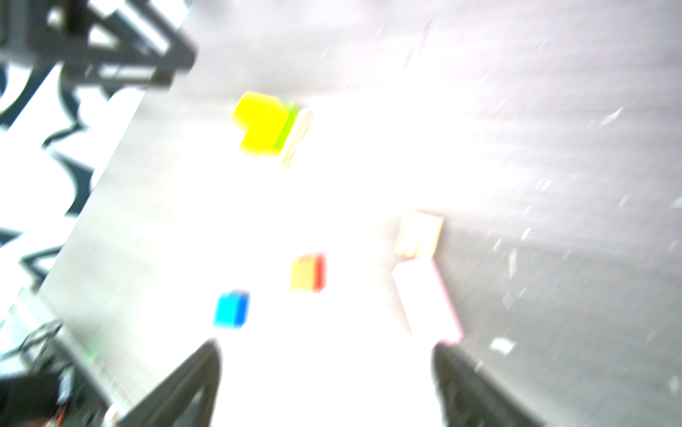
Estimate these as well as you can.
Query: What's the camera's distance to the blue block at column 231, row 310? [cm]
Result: 25.9cm.
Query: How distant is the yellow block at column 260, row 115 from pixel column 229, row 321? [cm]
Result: 21.2cm.
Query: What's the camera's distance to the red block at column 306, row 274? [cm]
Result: 23.4cm.
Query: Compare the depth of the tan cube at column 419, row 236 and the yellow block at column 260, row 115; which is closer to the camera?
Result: The tan cube.
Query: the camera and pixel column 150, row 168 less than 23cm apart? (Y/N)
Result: N.
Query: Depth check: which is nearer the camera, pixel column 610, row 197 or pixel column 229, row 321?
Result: Pixel column 610, row 197.
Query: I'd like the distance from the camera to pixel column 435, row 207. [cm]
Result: 21.7cm.
